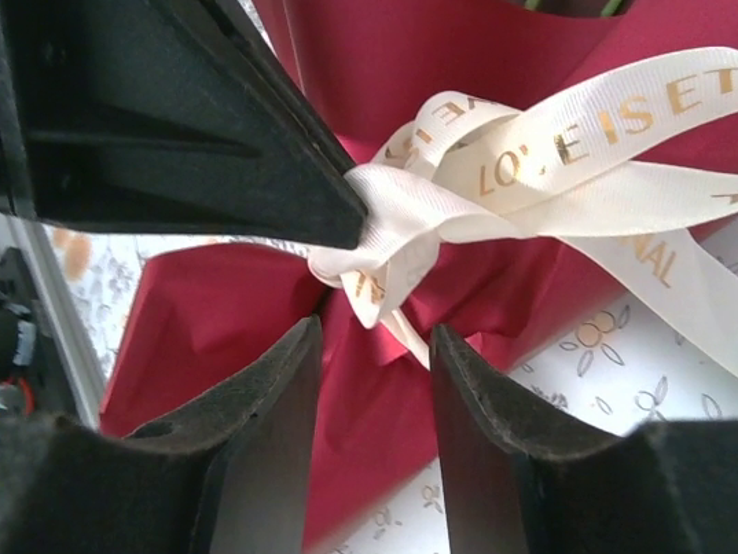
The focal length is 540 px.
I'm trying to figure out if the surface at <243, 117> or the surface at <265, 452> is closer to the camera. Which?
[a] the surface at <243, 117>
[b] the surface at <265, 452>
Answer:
[b] the surface at <265, 452>
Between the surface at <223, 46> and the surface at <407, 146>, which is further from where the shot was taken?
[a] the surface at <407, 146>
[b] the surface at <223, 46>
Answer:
[a] the surface at <407, 146>
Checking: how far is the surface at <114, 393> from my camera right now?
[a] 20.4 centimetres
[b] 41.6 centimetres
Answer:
[a] 20.4 centimetres
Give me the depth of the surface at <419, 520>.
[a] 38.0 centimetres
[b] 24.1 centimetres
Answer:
[b] 24.1 centimetres
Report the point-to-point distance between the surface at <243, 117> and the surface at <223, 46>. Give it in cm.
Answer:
1.6 centimetres
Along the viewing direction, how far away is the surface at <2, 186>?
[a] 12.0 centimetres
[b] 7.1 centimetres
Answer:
[a] 12.0 centimetres
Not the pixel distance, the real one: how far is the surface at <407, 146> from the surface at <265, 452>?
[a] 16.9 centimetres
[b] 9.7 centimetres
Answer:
[b] 9.7 centimetres
